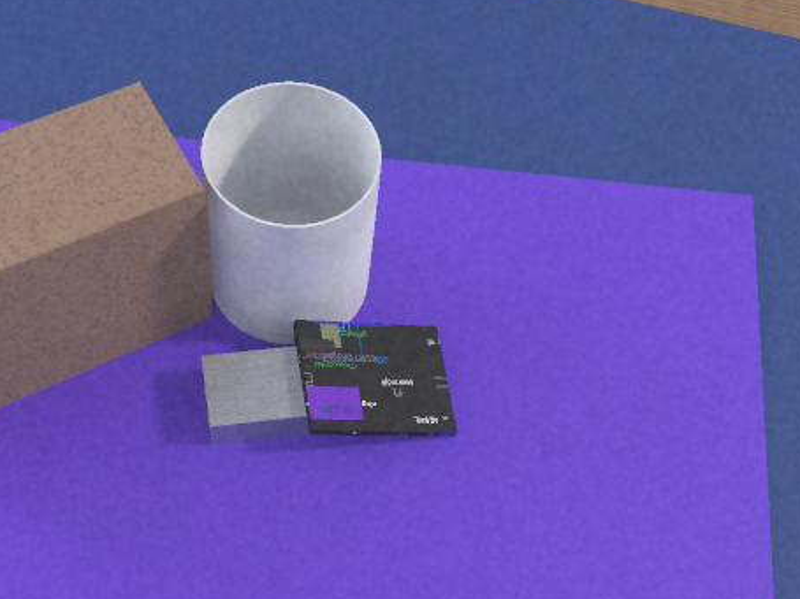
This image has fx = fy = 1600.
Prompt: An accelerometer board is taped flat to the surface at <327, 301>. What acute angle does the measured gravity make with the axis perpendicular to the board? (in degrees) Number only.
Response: 90

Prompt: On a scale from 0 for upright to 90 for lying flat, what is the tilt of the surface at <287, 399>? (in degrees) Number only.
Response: 90

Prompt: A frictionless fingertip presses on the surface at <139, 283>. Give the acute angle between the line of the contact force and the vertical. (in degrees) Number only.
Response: 90

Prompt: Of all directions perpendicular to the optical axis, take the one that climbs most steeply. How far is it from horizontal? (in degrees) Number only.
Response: 32

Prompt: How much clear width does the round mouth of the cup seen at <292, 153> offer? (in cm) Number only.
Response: 8.8

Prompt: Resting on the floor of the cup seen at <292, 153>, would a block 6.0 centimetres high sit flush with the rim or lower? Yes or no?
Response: yes

